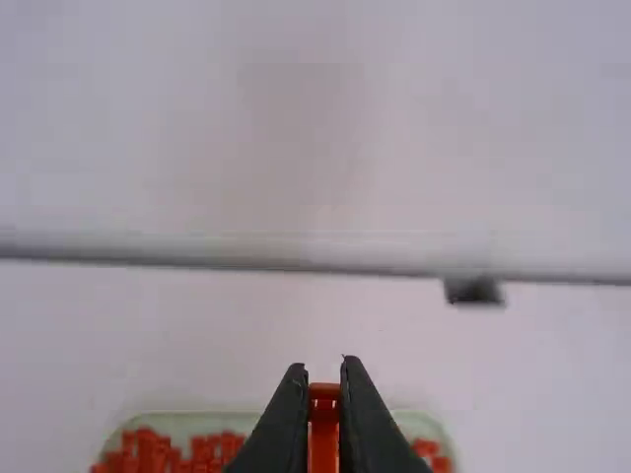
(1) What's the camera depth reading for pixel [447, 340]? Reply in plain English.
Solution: Relative to the camera, pixel [447, 340] sits at a depth of 37.9 cm.
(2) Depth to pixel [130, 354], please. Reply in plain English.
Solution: Seen from the camera, pixel [130, 354] lies at a depth of 32.2 cm.
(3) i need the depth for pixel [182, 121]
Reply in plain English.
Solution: Looking through the camera, pixel [182, 121] is about 26.1 cm away.
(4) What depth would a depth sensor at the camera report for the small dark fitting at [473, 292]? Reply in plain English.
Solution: From the lens, the small dark fitting at [473, 292] is about 41.8 cm away.
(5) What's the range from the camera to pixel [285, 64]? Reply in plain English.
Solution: Along the camera's viewing axis, pixel [285, 64] is 23.7 cm out.
